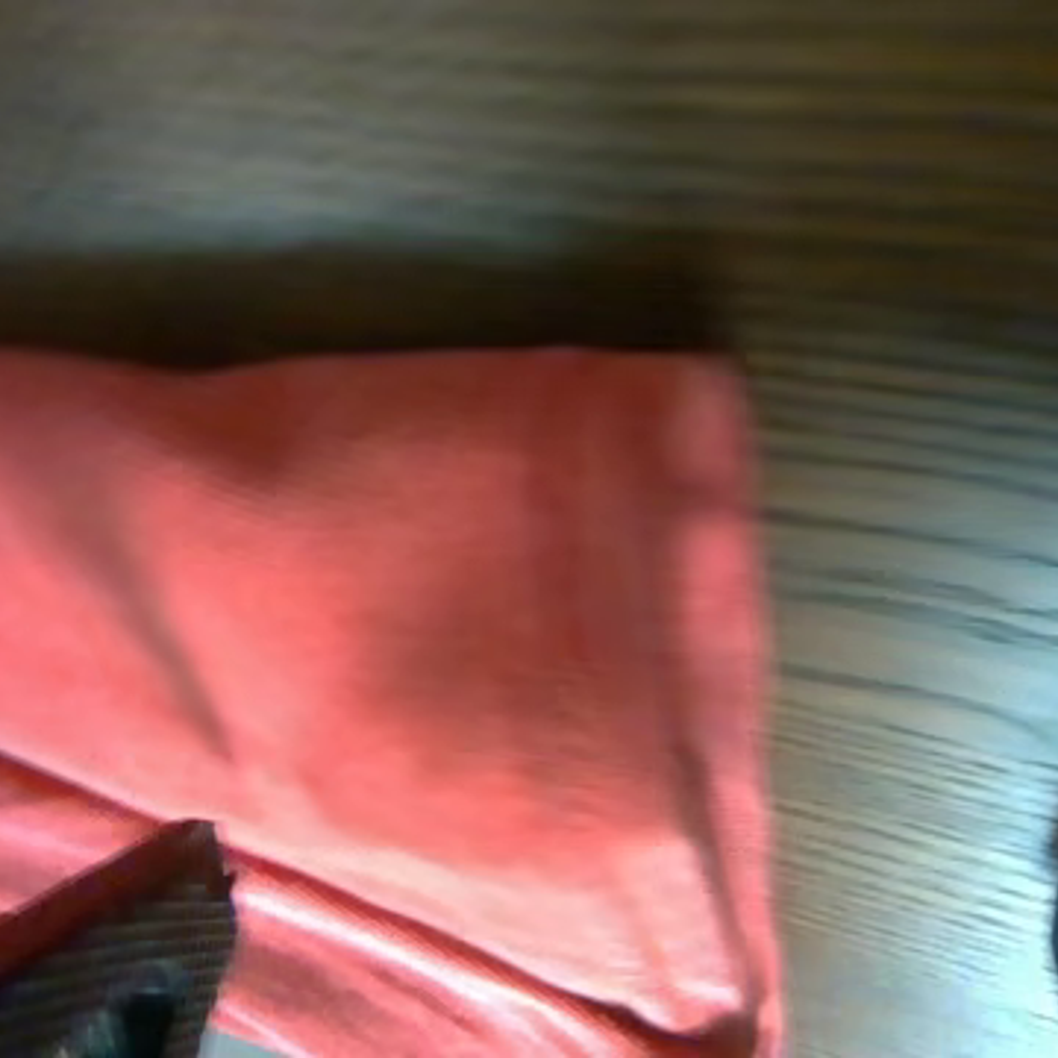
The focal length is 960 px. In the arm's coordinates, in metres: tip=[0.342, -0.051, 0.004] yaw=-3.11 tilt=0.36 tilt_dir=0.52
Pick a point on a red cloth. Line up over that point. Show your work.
Red cloth: pixel (310, 601)
Spot straight below the gripper: (650, 854)
Error right in the picture ≈ -0.034 m
Error up in the picture ≈ 0.025 m
Picture right, in the arm's axes = (cos(yaw), sin(yaw)) = (cos(-3.11), sin(-3.11)) = (-1.000, -0.032)
Picture up, in the arm's axes = (-sin(yaw), cos(yaw)) = (0.032, -1.000)
Move = error right × picture right + error up × picture up = -0.034 × (-1.000, -0.032) + 0.025 × (0.032, -1.000) = (0.035, -0.024) m
Target = tip + move = (0.342, -0.051) + (0.035, -0.024) = (0.377, -0.075) m
Length of the move = √(0.035² + (-0.024)²) = 0.042 m
Already lined up (within 0.02 m)? 0.042 ≥ 0.02, so no
